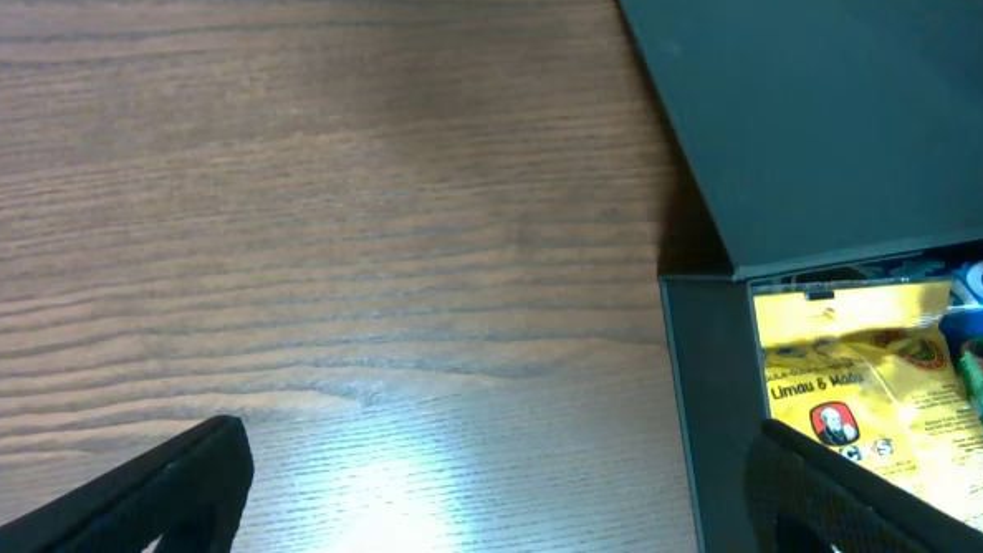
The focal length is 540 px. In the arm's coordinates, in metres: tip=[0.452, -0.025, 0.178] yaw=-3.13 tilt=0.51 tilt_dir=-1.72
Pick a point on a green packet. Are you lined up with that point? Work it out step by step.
Green packet: at (978, 379)
Spot straight below the gripper: (458, 337)
Error right in the image ≈ 0.211 m
Error up in the image ≈ -0.009 m
Image right, in the arm's axes = (cos(yaw), sin(yaw)) = (cos(-3.13), sin(-3.13)) = (-1.000, -0.012)
Image up, in the arm's axes = (-sin(yaw), cos(yaw)) = (0.012, -1.000)
Move = error right × image right + error up × image up = 0.211 × (-1.000, -0.012) + (-0.009) × (0.012, -1.000) = (-0.211, 0.006) m
Target = tip + move = (0.452, -0.025) + (-0.211, 0.006) = (0.241, -0.019) m
Distance to move = √((-0.211)² + 0.006²) = 0.211 m
Lined up (within 0.02 m)? 0.211 ≥ 0.02, so no
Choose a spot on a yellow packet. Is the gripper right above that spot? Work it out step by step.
Yellow packet: at (864, 389)
Spot straight below the gripper: (458, 337)
Error right in the image ≈ 0.165 m
Error up in the image ≈ -0.014 m
Image right, in the arm's axes = (cos(yaw), sin(yaw)) = (cos(-3.13), sin(-3.13)) = (-1.000, -0.012)
Image up, in the arm's axes = (-sin(yaw), cos(yaw)) = (0.012, -1.000)
Move = error right × image right + error up × image up = 0.165 × (-1.000, -0.012) + (-0.014) × (0.012, -1.000) = (-0.165, 0.012) m
Target = tip + move = (0.452, -0.025) + (-0.165, 0.012) = (0.287, -0.013) m
Distance to move = √((-0.165)² + 0.012²) = 0.165 m
Lined up (within 0.02 m)? 0.165 ≥ 0.02, so no
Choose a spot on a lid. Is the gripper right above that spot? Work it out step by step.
Lid: at (831, 62)
Spot straight below the gripper: (458, 337)
Error right in the image ≈ 0.176 m
Error up in the image ≈ 0.135 m
Image right, in the arm's axes = (cos(yaw), sin(yaw)) = (cos(-3.13), sin(-3.13)) = (-1.000, -0.012)
Image up, in the arm's axes = (-sin(yaw), cos(yaw)) = (0.012, -1.000)
Move = error right × image right + error up × image up = 0.176 × (-1.000, -0.012) + 0.135 × (0.012, -1.000) = (-0.174, -0.137) m
Target = tip + move = (0.452, -0.025) + (-0.174, -0.137) = (0.278, -0.162) m
Distance to move = √((-0.174)² + (-0.137)²) = 0.221 m
Lined up (within 0.02 m)? 0.221 ≥ 0.02, so no
